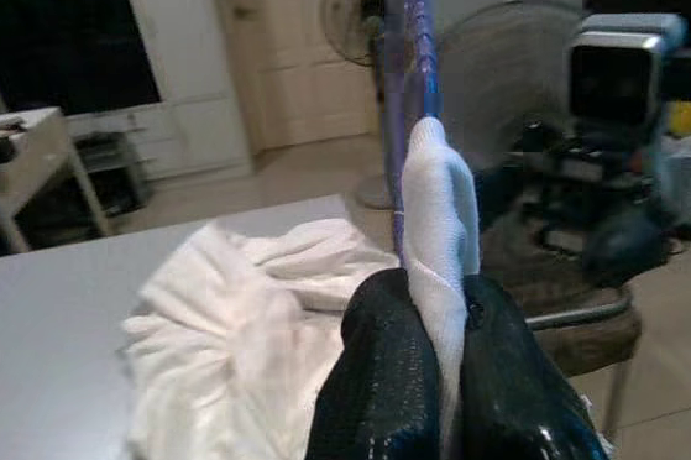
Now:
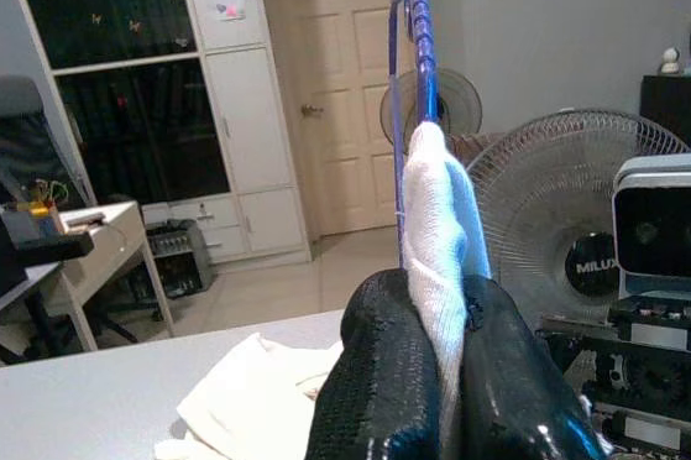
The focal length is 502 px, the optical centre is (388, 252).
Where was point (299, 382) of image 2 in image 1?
[260, 263]
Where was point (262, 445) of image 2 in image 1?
[229, 317]
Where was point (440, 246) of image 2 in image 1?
moved
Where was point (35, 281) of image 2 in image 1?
out of view
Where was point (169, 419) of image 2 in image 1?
[131, 305]
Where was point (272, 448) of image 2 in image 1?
[239, 318]
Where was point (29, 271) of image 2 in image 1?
out of view
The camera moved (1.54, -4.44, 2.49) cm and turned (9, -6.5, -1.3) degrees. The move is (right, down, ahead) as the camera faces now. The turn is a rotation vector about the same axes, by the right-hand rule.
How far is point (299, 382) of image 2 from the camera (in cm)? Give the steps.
Match in image 1: (260, 263)
Lens distortion: small
Without the rotation = (260, 263) rotated by (-9, 6.5, 1.3) degrees = (317, 339)
Disparity in y = 339 - 382 = -43 px
Pixels from centre = 339 - 252 = 87 px
Depth = (focal length · move down - pixels from centre · move ahead) / disparity = (502 · (-4.44) - 87 · 2.49) / (-43) = (-2228.88 - 216.63) / (-43) = -2445.51 / (-43) = 56.9 cm
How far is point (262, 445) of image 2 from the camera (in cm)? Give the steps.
Match in image 1: (229, 317)
Lens distortion: small
Without the rotation = (229, 317) rotated by (-9, 6.5, 1.3) degrees = (283, 393)
Disparity in y = 393 - 445 = -52 px
Pixels from centre = 393 - 252 = 141 px
Depth = (focal length · move down - pixels from centre · move ahead) / disparity = (502 · (-4.44) - 141 · 2.49) / (-52) = (-2228.88 - 351.09) / (-52) = -2579.97 / (-52) = 49.6 cm
